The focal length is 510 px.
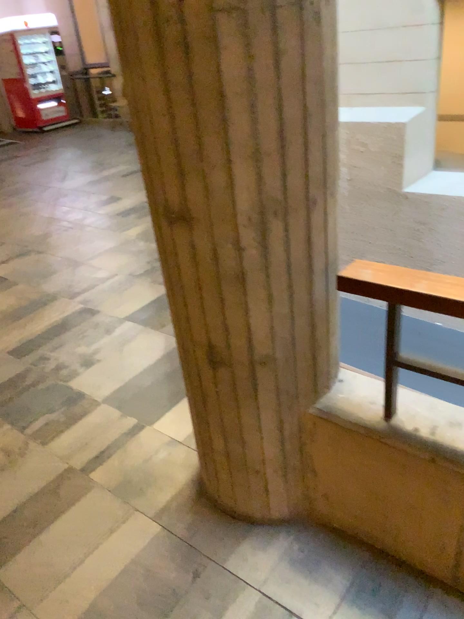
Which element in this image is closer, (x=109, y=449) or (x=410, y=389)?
(x=410, y=389)

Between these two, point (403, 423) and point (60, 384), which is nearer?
point (403, 423)

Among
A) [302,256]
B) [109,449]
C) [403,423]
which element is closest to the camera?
[302,256]

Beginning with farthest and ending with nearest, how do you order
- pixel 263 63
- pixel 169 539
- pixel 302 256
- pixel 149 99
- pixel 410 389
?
pixel 169 539 → pixel 410 389 → pixel 302 256 → pixel 149 99 → pixel 263 63

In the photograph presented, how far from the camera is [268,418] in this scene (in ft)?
5.08

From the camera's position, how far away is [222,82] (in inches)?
42.8

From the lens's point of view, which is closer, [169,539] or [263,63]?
[263,63]

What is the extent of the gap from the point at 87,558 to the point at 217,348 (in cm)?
90

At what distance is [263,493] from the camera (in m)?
1.71

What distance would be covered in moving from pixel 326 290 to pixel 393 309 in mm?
200

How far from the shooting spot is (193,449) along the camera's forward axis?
81.3 inches

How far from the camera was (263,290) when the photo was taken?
1.33m

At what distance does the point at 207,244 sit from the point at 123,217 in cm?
385

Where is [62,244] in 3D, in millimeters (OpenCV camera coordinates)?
(-1459, -508, 4457)

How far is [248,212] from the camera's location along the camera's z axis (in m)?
1.22

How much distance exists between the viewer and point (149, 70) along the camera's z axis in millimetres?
1123

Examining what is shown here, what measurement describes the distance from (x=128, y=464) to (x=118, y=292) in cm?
164

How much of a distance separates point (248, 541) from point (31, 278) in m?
2.84

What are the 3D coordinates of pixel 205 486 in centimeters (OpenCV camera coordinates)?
(-9, 66, 184)

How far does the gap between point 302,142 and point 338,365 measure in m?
0.79

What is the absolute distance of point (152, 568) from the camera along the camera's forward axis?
1654 millimetres

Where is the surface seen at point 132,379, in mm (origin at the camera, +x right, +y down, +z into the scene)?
(-493, 386, 2580)

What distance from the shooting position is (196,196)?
48.4 inches
